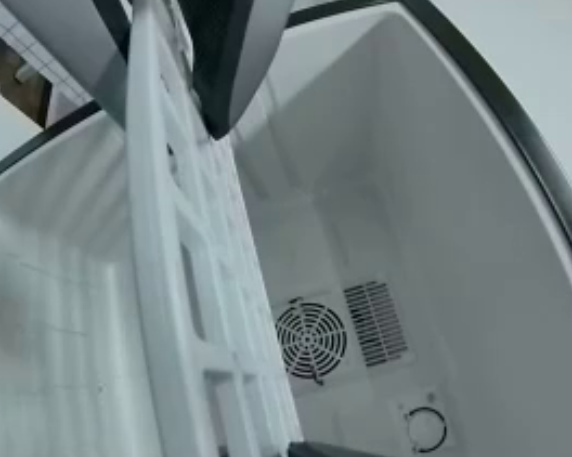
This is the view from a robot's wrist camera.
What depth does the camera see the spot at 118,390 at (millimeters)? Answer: In this image, the depth of the spot at 118,390 is roughly 355 millimeters.
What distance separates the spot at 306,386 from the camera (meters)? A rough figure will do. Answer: The depth of the spot at 306,386 is 0.32 meters.
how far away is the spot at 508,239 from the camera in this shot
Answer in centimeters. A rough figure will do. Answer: The spot at 508,239 has a depth from the camera of 18 centimeters.
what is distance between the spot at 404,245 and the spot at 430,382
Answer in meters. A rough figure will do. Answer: Measured in 3D, the distance from the spot at 404,245 to the spot at 430,382 is 0.15 meters.
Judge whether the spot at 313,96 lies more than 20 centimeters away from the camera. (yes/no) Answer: Yes
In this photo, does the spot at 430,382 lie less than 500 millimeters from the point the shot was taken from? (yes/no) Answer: Yes
